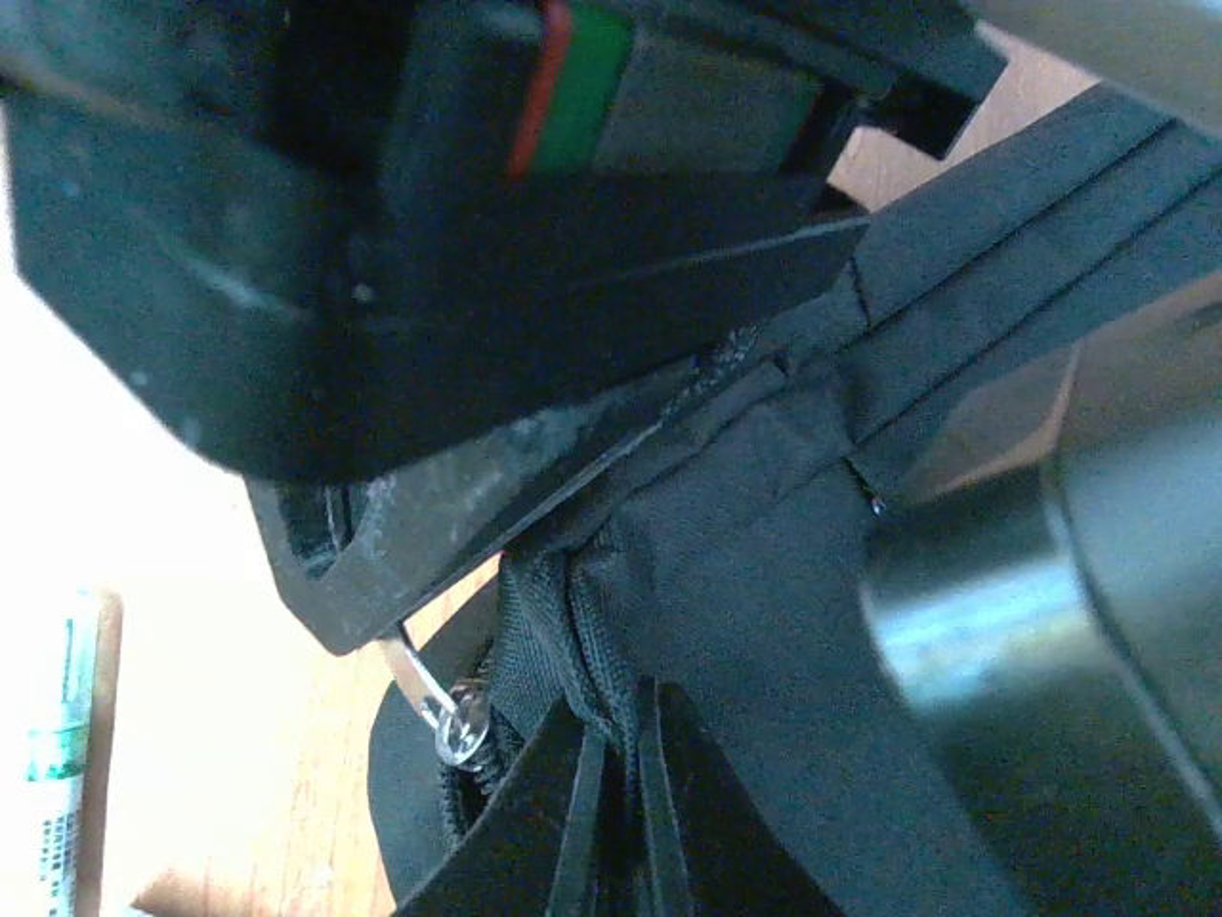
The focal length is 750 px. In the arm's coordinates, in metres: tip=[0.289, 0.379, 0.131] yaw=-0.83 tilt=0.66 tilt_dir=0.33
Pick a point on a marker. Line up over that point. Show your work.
Marker: at (58, 736)
Spot straight below the gripper: (498, 637)
Offset right in the picture: about -0.101 m
Offset up in the picture: about -0.020 m
Picture right, in the arm's axes = (cos(yaw), sin(yaw)) = (cos(-0.83), sin(-0.83)) = (0.675, -0.738)
Picture up, in the arm's axes = (-sin(yaw), cos(yaw)) = (0.738, 0.675)
Move = offset right * picture right + offset up * picture up = -0.101 * (0.675, -0.738) + (-0.020) * (0.738, 0.675) = (-0.083, 0.061) m
Goal = tip + move = (0.289, 0.379) + (-0.083, 0.061) = (0.206, 0.440) m
Length of the move = sqrt((-0.083)^2 + 0.061^2) = 0.103 m
Lined up before moving (within 0.02 m)? 0.103 >= 0.02, so no
